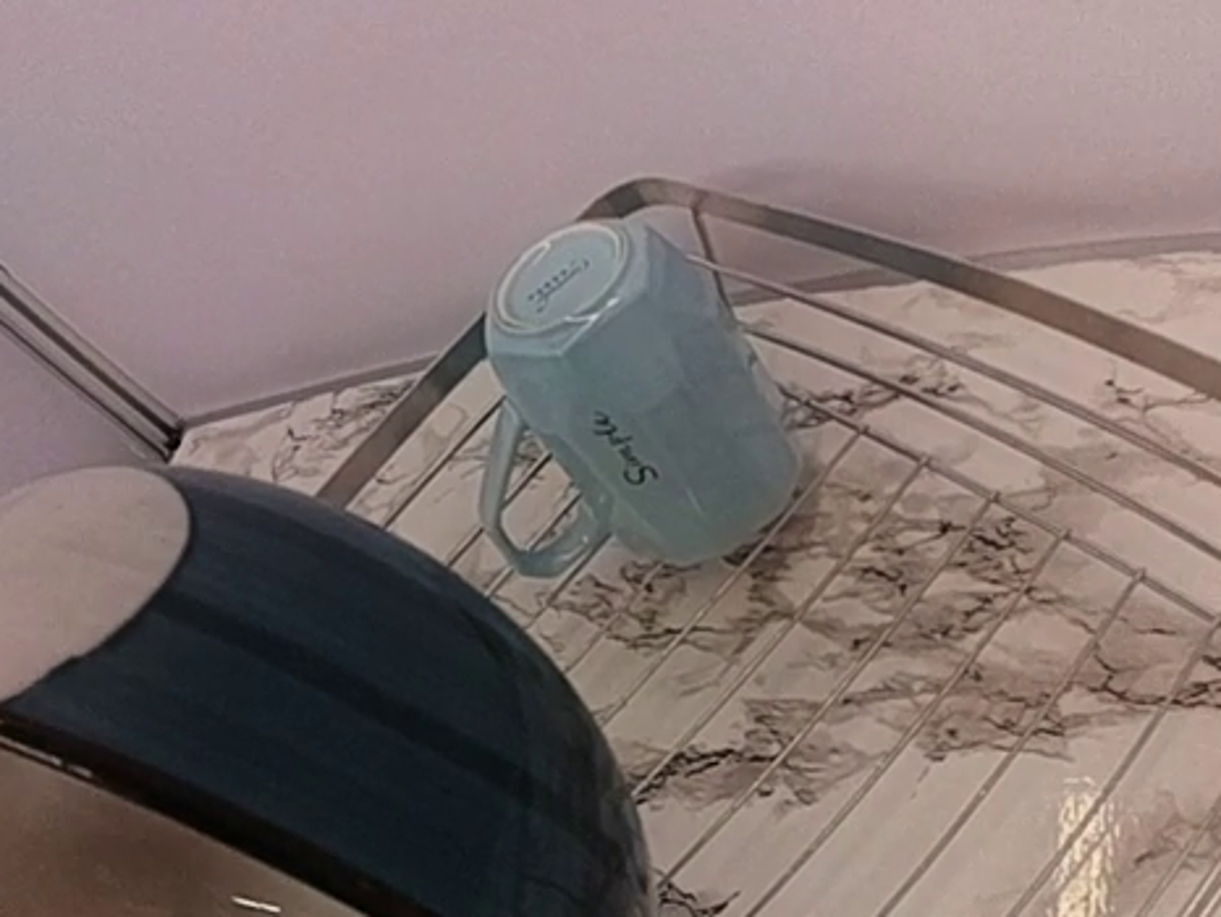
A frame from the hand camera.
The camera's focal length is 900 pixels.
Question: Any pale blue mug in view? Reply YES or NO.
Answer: YES.

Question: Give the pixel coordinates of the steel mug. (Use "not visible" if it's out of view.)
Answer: not visible

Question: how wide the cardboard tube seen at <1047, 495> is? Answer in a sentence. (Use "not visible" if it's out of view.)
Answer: not visible

